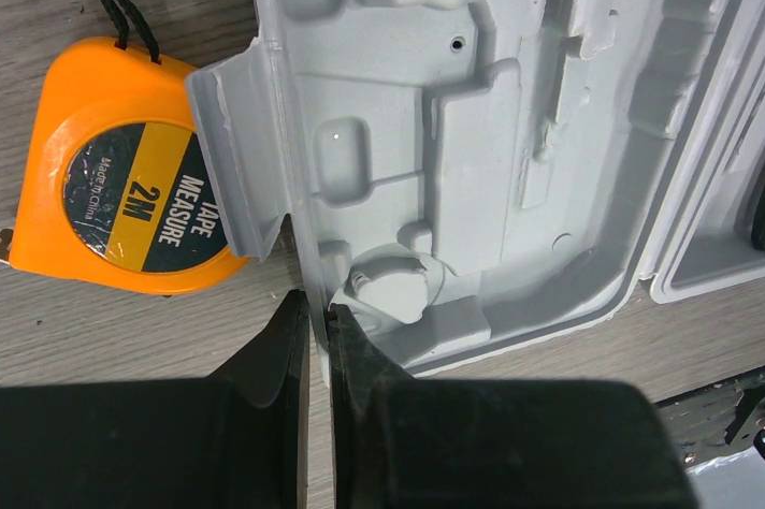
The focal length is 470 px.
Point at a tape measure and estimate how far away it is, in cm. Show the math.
Position in the image: (119, 227)
Endpoints: (110, 285), (167, 57)
Size in pixels = sqrt((167 - 110)^2 + (285 - 57)^2) = 235 px
Actual size ≈ 5.9 cm
Distance from the camera = focal length * actual size / size in pixels = 470 * 5.9 / 235 = 11.8 cm
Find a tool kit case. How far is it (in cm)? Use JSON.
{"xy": [508, 144], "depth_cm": 12.7}
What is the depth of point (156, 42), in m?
0.102
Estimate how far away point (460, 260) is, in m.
0.148
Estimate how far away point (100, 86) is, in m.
0.096
